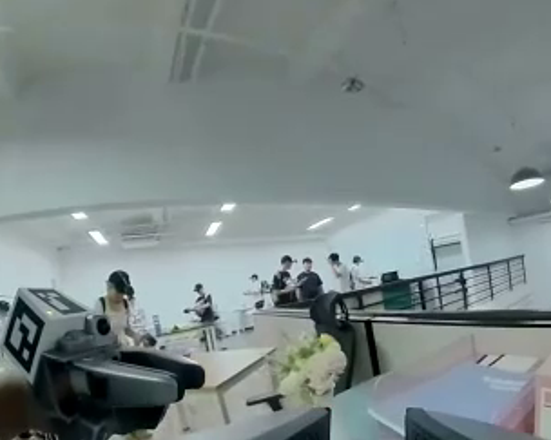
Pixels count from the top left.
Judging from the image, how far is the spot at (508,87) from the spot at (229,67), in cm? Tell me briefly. I'd say 335 cm.
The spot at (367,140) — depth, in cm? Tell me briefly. 345 cm.
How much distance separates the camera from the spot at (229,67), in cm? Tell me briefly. It's about 289 cm away.
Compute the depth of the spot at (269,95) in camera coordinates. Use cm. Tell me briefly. 317 cm from the camera.
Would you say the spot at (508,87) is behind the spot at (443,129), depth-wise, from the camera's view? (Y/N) N.
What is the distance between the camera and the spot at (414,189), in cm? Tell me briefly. 365 cm from the camera.
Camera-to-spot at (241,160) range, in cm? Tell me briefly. Roughly 305 cm from the viewpoint.
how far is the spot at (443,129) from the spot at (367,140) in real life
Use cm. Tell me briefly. That's roughly 136 cm.
